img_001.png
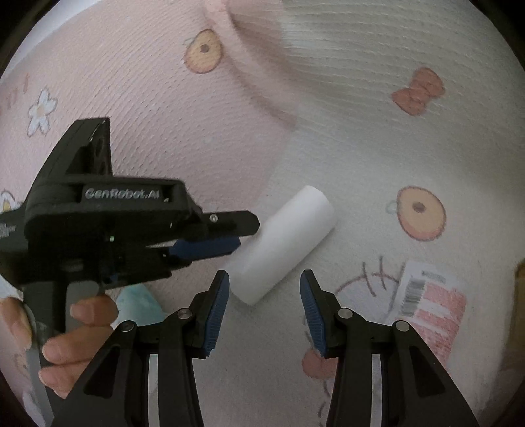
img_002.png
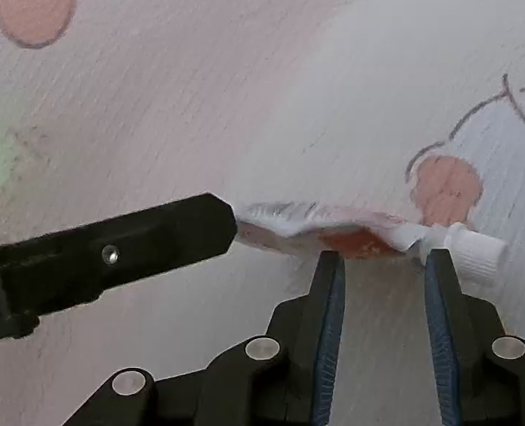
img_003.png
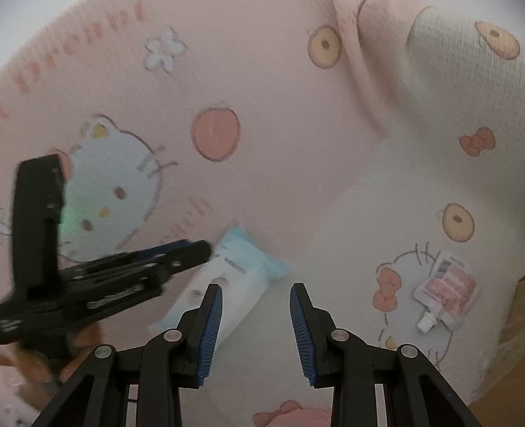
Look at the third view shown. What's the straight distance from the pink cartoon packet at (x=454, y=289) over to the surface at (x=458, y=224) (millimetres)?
They're about 95 mm apart.
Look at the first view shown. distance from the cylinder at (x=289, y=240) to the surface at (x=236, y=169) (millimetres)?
Straight line: 119 mm.
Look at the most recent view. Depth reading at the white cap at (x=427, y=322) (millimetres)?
Maybe 190 mm.
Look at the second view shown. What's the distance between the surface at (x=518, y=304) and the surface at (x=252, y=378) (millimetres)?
Straight line: 123 mm.
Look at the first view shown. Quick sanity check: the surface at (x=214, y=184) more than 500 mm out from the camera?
no
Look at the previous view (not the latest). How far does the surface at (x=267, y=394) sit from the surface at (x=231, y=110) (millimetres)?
Close to 201 mm.
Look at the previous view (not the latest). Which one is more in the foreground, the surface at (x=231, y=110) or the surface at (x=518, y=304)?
the surface at (x=518, y=304)
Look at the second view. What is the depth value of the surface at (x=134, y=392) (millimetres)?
The surface at (x=134, y=392) sits about 75 mm away.
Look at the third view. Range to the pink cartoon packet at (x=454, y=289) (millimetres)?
196 mm or so.
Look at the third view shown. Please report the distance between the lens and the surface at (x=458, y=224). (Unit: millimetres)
Roughly 241 mm from the viewpoint.
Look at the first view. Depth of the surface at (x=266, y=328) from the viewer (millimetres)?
Close to 131 mm.
